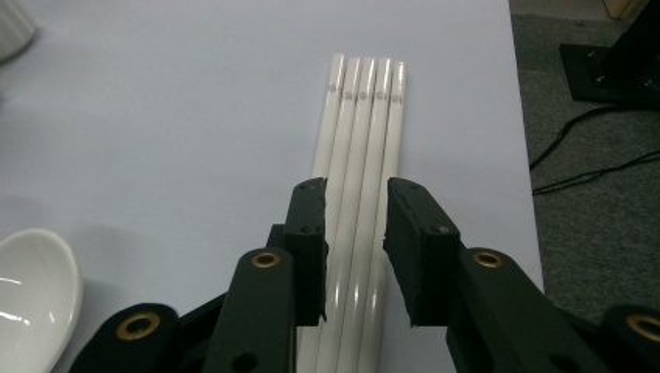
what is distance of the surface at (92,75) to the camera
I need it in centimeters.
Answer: 19.5 centimeters, roughly.
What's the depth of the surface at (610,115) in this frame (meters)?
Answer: Looks like 1.069 meters.
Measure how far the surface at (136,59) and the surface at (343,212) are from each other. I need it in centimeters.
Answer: Roughly 16.4 centimeters in a straight line.
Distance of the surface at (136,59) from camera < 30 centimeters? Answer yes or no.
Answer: yes
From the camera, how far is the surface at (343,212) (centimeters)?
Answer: It's roughly 13.2 centimeters from the lens.
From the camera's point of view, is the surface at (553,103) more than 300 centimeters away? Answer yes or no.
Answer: no
